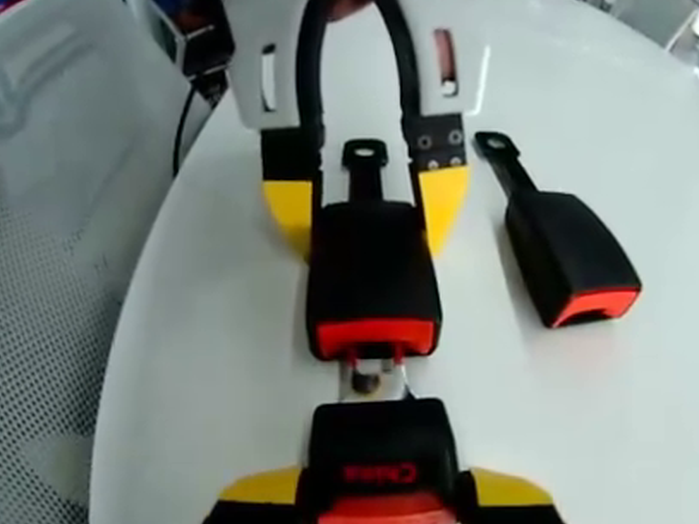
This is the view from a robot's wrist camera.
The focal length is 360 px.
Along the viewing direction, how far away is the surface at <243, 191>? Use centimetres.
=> ~21 cm
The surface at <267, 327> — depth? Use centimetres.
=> ~16 cm
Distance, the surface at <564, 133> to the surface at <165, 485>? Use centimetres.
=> ~35 cm
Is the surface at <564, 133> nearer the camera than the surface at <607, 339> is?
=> No
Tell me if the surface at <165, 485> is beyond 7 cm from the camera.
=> Yes
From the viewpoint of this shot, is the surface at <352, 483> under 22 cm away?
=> Yes
